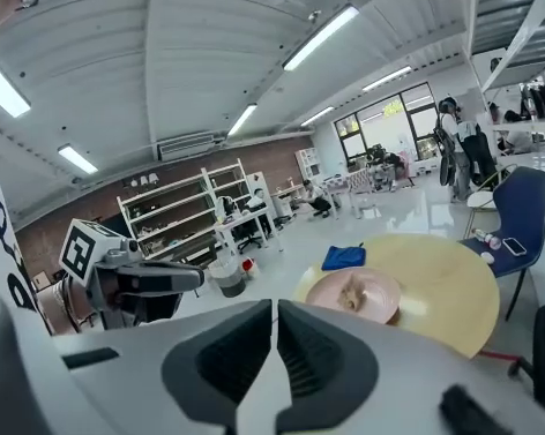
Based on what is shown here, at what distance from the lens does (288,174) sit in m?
5.415

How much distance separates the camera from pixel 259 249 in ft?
11.071

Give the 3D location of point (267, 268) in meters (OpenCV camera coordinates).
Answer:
(-0.077, 0.755, 2.530)

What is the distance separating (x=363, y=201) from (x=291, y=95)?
304.7 cm

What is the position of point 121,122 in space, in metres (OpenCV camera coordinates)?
(-2.462, -1.542, 2.114)

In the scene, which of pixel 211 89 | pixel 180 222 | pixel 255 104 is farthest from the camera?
pixel 180 222

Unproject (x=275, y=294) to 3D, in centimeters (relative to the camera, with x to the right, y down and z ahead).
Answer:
(3.1, 85.7, 184.0)

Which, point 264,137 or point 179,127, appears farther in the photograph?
point 264,137

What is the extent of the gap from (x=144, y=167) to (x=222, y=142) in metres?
2.114

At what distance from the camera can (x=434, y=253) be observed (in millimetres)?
438

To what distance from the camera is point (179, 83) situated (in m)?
1.999

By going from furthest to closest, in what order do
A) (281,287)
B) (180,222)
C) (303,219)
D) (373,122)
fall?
1. (373,122)
2. (303,219)
3. (180,222)
4. (281,287)

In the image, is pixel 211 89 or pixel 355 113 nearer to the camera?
pixel 211 89

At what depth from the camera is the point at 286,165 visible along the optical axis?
5.471m

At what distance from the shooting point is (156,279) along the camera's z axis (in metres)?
0.174

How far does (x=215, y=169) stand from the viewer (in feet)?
14.860

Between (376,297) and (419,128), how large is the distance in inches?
237.97

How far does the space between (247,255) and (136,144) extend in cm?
326.1

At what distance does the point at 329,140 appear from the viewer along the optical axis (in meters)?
5.521

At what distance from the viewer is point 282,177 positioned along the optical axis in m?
5.316

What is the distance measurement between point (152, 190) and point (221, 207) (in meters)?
1.909

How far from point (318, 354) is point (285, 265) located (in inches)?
95.72

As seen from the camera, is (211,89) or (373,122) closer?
(211,89)
